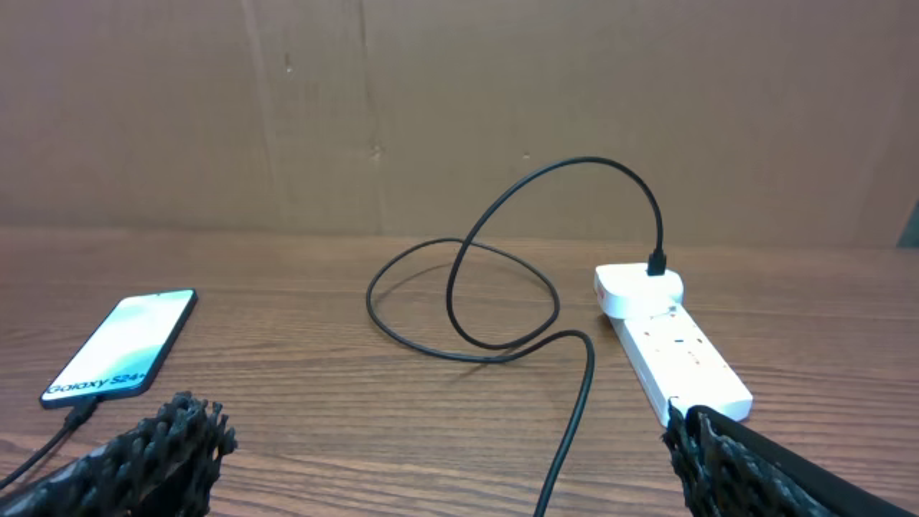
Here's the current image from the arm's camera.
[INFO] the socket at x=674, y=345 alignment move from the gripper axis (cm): 17 to the right; 15 down
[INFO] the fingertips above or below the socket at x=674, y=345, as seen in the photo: below
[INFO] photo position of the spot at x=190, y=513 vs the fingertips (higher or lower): lower
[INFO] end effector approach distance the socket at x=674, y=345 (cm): 24
